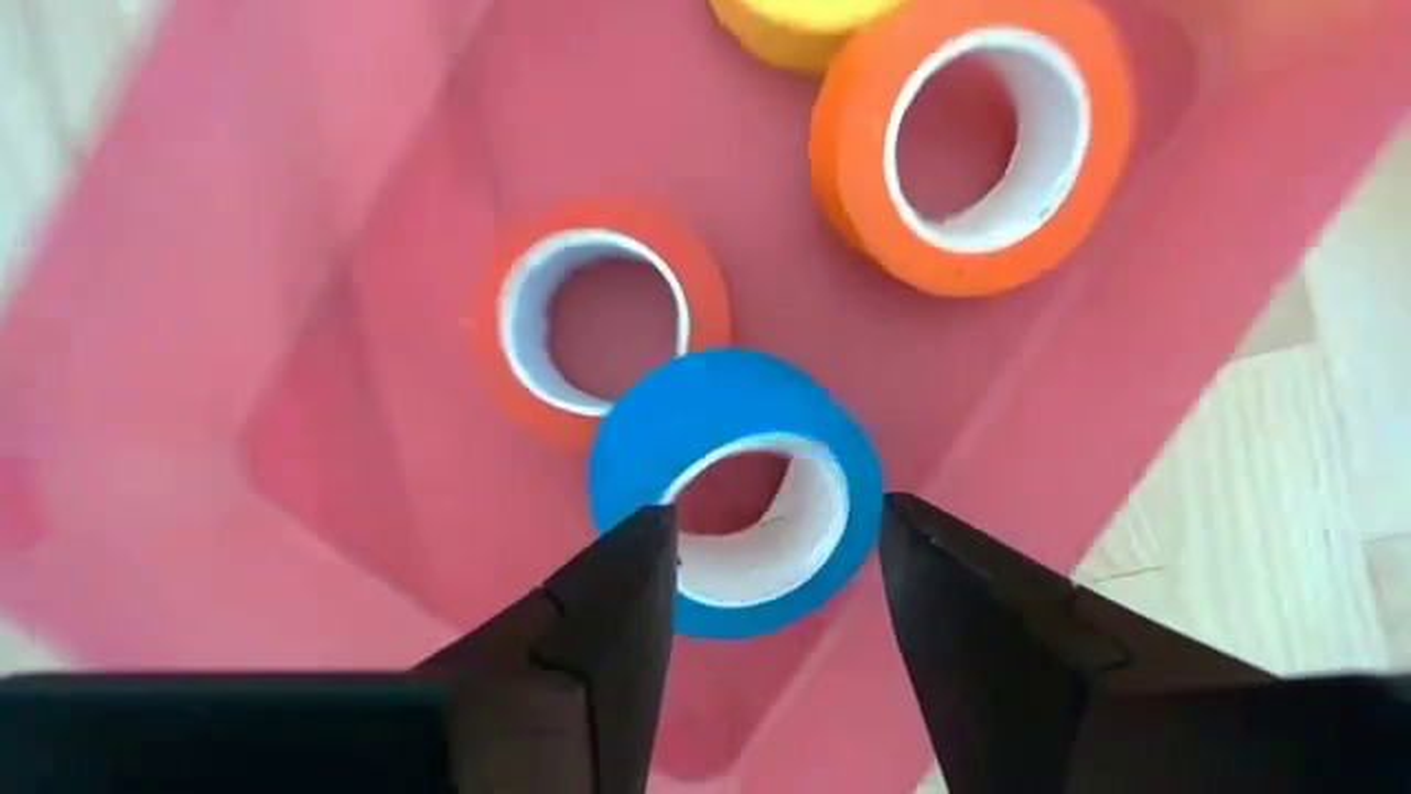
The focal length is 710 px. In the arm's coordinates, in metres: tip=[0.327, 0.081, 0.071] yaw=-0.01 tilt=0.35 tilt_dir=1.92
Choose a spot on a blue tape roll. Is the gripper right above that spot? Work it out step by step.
Blue tape roll: at (733, 490)
Going straight down, the gripper lands at: (787, 467)
Error right in the image: about -0.015 m
Error up in the image: about -0.007 m
Image right, in the arm's axes = (cos(yaw), sin(yaw)) = (cos(-0.01), sin(-0.01)) = (1.000, -0.010)
Image up, in the arm's axes = (-sin(yaw), cos(yaw)) = (0.010, 1.000)
Move = error right * image right + error up * image up = -0.015 * (1.000, -0.010) + (-0.007) * (0.010, 1.000) = (-0.015, -0.007) m
Goal = tip + move = (0.327, 0.081) + (-0.015, -0.007) = (0.312, 0.074) m
Length of the move = sqrt((-0.015)^2 + (-0.007)^2) = 0.017 m
Lined up (within 0.02 m)? 0.017 < 0.02, so yes
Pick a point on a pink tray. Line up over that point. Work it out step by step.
Pink tray: at (267, 265)
Going straight down, the gripper lands at: (787, 467)
Error right in the image: about -0.146 m
Error up in the image: about 0.055 m
Image right, in the arm's axes = (cos(yaw), sin(yaw)) = (cos(-0.01), sin(-0.01)) = (1.000, -0.010)
Image up, in the arm's axes = (-sin(yaw), cos(yaw)) = (0.010, 1.000)
Move = error right * image right + error up * image up = -0.146 * (1.000, -0.010) + 0.055 * (0.010, 1.000) = (-0.145, 0.056) m
Goal = tip + move = (0.327, 0.081) + (-0.145, 0.056) = (0.182, 0.137) m
Length of the move = sqrt((-0.145)^2 + 0.056^2) = 0.155 m
Lined up before the move (within 0.02 m)? 0.155 >= 0.02, so no
